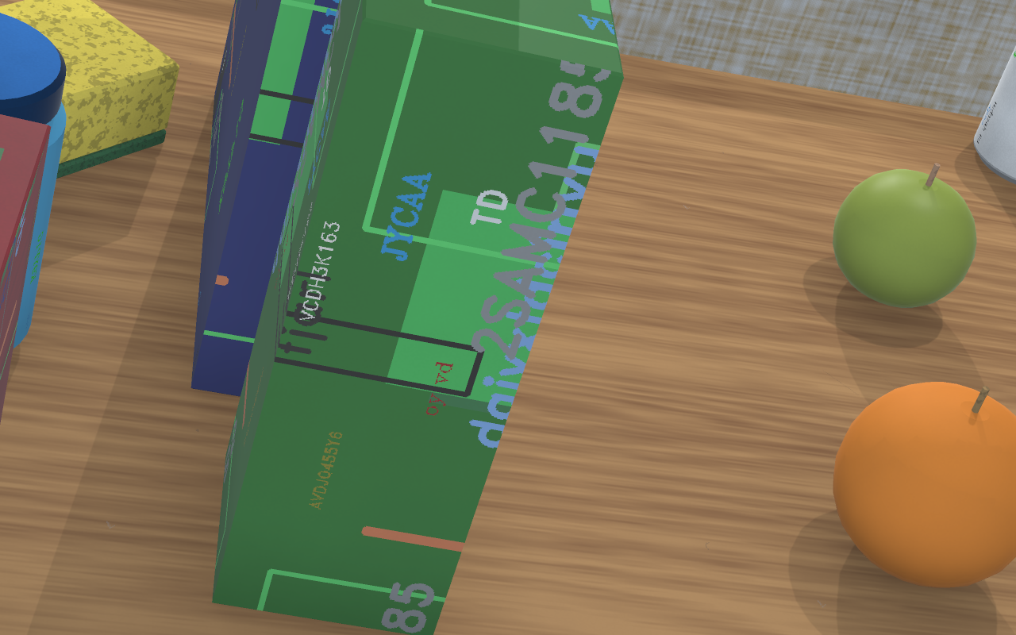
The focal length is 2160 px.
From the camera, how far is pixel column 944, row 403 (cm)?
approximately 74.8 centimetres

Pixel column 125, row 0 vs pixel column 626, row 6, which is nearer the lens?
pixel column 125, row 0

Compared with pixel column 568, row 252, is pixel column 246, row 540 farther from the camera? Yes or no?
no

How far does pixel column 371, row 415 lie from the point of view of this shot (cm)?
approximately 62.9 centimetres

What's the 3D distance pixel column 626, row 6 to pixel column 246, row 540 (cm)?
approximately 79.3 centimetres

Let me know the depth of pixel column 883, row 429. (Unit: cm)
approximately 74.6 centimetres

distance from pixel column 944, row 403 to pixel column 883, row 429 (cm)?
approximately 2.3 centimetres

